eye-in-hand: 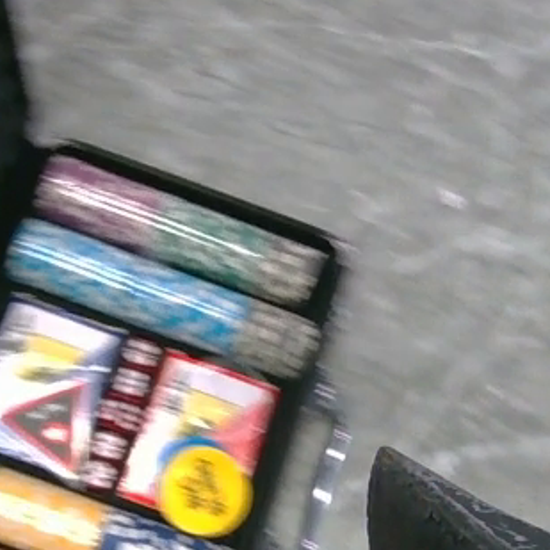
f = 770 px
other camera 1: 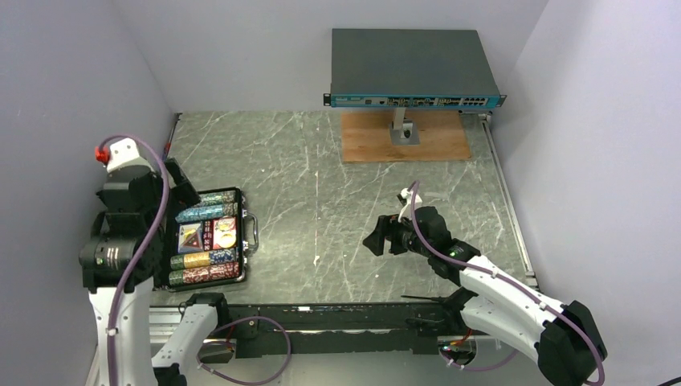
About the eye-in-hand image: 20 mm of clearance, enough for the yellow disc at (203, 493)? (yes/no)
no
